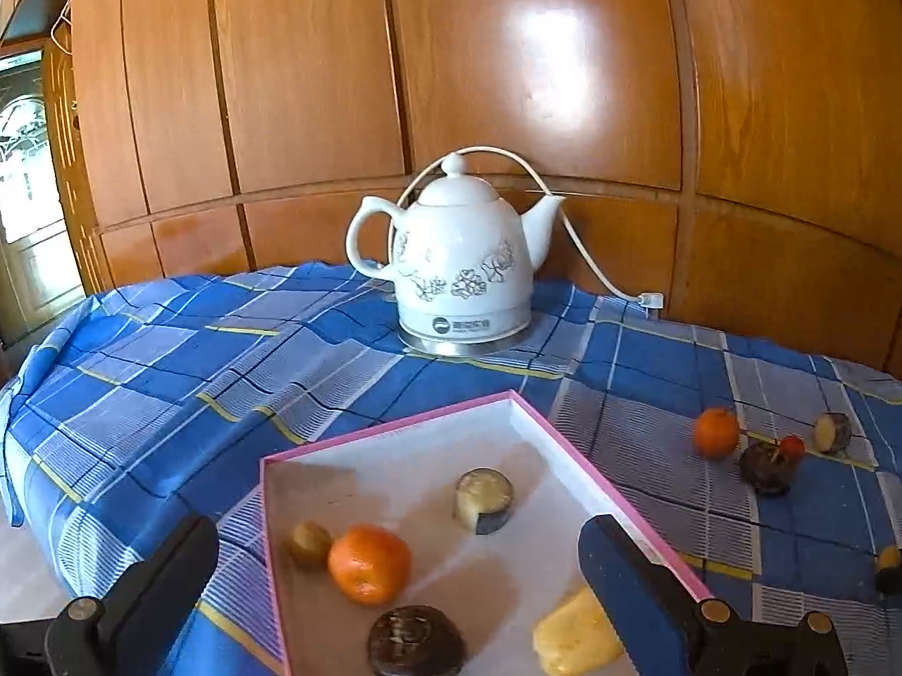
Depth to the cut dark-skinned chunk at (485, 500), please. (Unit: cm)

Seen from the camera, the cut dark-skinned chunk at (485, 500) lies at a depth of 24 centimeters.

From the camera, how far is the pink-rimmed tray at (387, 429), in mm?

The range from the camera to the pink-rimmed tray at (387, 429) is 300 millimeters.

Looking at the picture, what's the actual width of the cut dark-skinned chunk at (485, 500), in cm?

For the cut dark-skinned chunk at (485, 500), the width is 3 centimeters.

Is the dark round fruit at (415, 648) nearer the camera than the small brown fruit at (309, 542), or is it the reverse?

In this photo, of the dark round fruit at (415, 648) and the small brown fruit at (309, 542), the one closer to the camera is the dark round fruit.

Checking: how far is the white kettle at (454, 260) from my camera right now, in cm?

Along the camera's viewing axis, the white kettle at (454, 260) is 39 centimeters out.

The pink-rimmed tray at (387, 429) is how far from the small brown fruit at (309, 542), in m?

Measured in 3D, the distance from the small brown fruit at (309, 542) to the pink-rimmed tray at (387, 429) is 0.10 meters.

